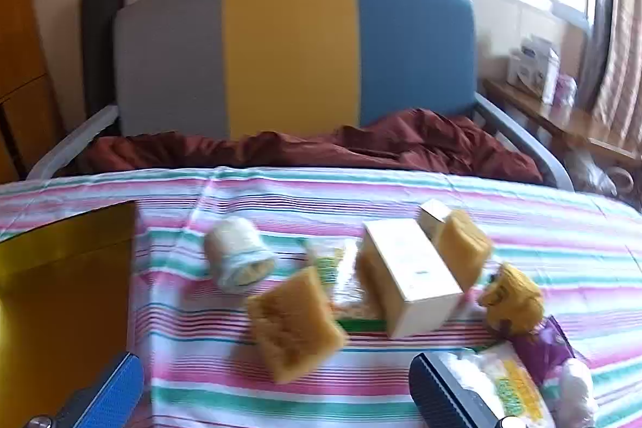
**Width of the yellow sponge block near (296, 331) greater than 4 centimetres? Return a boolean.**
true

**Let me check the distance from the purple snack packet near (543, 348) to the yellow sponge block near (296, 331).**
21.3 centimetres

